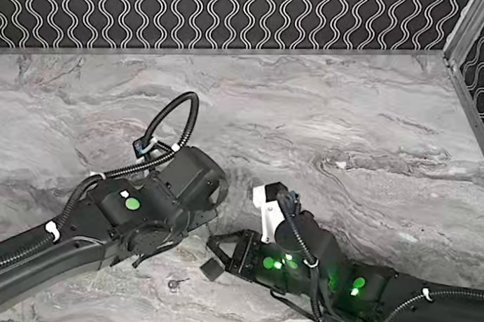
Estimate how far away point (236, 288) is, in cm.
88.1
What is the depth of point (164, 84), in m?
1.16
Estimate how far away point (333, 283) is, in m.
0.63
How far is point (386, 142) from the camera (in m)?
1.07
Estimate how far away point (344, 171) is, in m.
1.03
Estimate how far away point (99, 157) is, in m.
1.04
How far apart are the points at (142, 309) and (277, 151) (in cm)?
40.7
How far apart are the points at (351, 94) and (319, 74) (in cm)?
8.6
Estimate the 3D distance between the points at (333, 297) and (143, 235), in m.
0.26
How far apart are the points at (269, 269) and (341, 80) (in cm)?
60.2
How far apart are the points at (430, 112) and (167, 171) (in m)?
0.76
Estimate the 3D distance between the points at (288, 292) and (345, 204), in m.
0.34
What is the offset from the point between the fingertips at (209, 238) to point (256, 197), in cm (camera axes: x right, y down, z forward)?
6.8, -6.9, -3.3
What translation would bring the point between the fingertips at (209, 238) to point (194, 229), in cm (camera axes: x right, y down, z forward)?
-2.6, -3.7, -9.6
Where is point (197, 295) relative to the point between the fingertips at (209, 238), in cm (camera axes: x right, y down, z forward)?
-1.5, 11.2, 6.3
